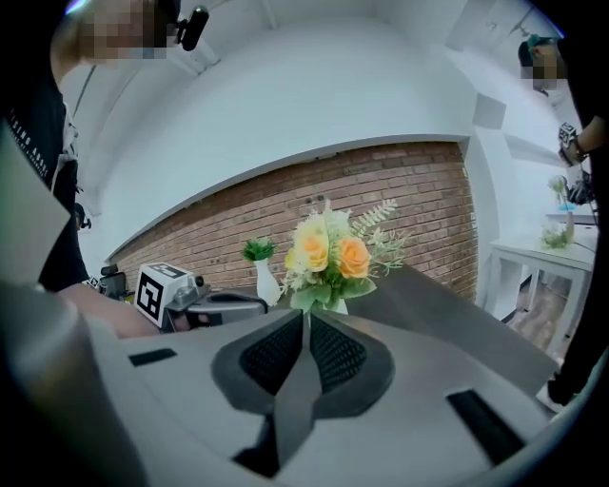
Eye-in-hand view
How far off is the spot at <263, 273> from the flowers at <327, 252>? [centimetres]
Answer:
53.9 cm
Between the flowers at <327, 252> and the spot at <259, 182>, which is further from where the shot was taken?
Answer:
The spot at <259, 182>
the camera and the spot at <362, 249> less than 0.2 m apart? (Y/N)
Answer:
Y
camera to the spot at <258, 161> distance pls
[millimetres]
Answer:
696 mm
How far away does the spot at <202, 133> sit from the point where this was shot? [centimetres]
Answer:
73.5 cm
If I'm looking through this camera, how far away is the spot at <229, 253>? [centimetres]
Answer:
92.6 cm
